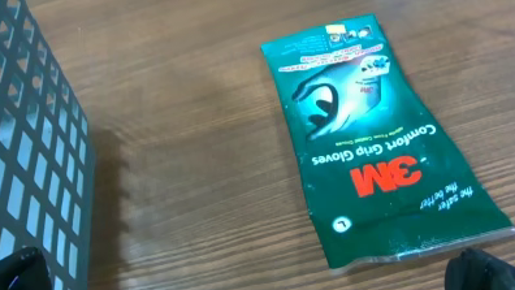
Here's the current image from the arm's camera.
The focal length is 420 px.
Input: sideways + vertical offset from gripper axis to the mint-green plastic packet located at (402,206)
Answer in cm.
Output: right: 12.0 cm, down: 14.0 cm
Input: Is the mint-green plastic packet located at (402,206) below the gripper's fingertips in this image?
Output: no
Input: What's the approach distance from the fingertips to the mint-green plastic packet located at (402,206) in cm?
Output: about 20.5 cm
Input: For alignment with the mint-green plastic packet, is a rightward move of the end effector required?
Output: yes
